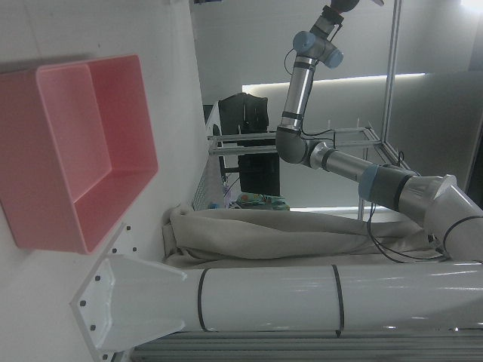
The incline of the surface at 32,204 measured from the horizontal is 87 deg.
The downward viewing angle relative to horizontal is 5 deg.
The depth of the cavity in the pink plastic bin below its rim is 98 mm.
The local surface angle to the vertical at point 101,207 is 2 deg.
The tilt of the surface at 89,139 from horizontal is 1 deg.
